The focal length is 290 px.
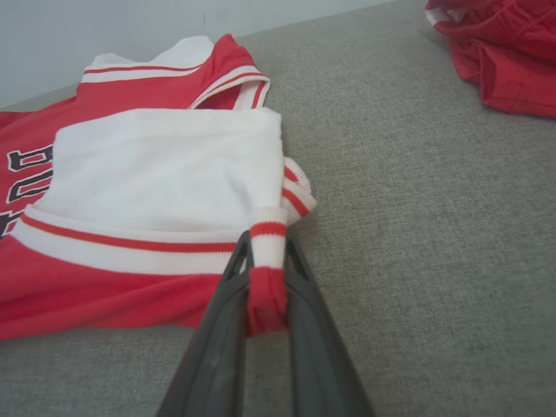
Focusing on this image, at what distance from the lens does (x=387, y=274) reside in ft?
0.354

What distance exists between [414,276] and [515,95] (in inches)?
4.30

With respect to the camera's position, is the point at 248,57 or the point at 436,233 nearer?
the point at 436,233

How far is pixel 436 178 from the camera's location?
130mm

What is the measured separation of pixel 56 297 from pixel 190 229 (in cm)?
6.7

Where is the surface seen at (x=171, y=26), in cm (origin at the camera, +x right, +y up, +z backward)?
(-17.6, 30.0, -48.6)

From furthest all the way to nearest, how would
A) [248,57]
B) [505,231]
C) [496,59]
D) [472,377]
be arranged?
[248,57], [496,59], [505,231], [472,377]

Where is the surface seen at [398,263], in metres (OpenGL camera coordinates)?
(0.047, -0.021, -0.110)

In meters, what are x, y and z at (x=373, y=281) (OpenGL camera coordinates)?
(0.036, -0.028, -0.107)

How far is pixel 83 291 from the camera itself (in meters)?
0.119

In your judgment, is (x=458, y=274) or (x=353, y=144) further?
(x=353, y=144)

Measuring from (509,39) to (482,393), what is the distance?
0.167m

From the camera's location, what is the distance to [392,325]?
96 millimetres

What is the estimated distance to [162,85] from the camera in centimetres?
24.1

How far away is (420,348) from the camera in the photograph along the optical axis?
0.090 metres

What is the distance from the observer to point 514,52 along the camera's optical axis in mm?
149

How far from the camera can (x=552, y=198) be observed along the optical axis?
0.372 feet

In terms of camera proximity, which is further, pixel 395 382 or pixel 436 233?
pixel 436 233

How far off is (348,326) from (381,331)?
1.1 cm

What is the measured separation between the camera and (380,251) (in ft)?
0.374

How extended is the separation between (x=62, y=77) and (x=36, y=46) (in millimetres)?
57

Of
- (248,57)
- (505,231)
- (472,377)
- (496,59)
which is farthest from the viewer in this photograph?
(248,57)

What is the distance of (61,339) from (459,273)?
0.554 feet
